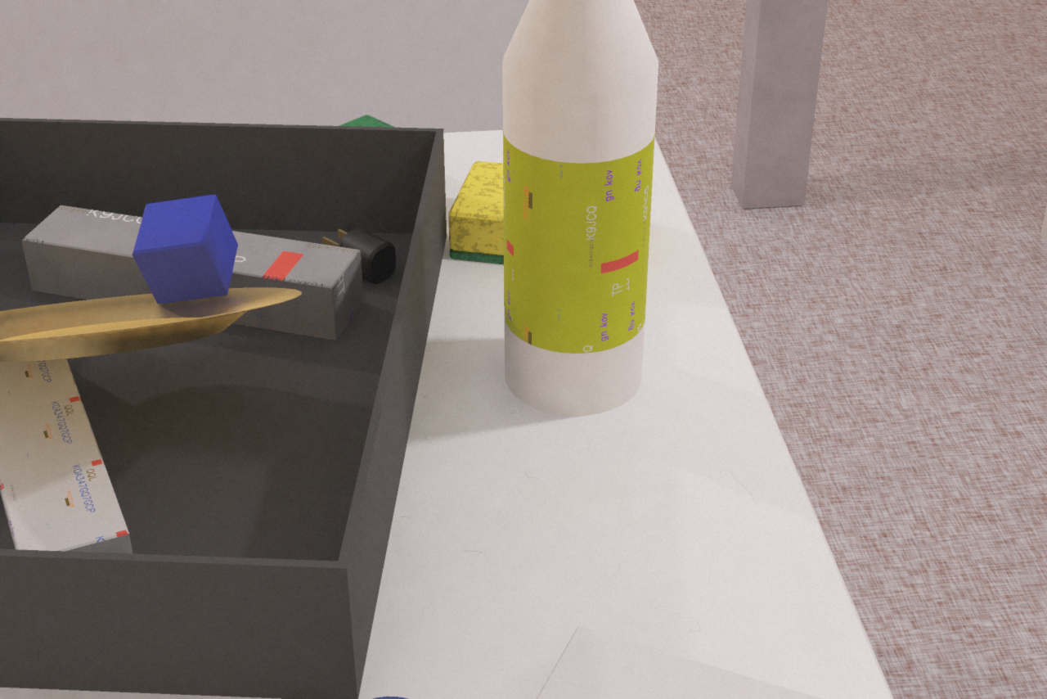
Identify whichever of the box near 54,465 and the spot at pixel 305,313 lies farther from the camera. Answer: The spot at pixel 305,313 is further away.
What distance is the cube near 186,249 from the camera at, in inches? Answer: It's roughly 31.6 inches from the lens.
Could you estimate how far the charger near 371,253 is from the camera, in inches? Answer: It's roughly 36.2 inches from the lens.
Less than 40 inches between the lens and the spot at pixel 776,164? (Y/N) Answer: N
What depth does the camera see the spot at pixel 1024,2 at, in inches? Answer: Approximately 127.3 inches.
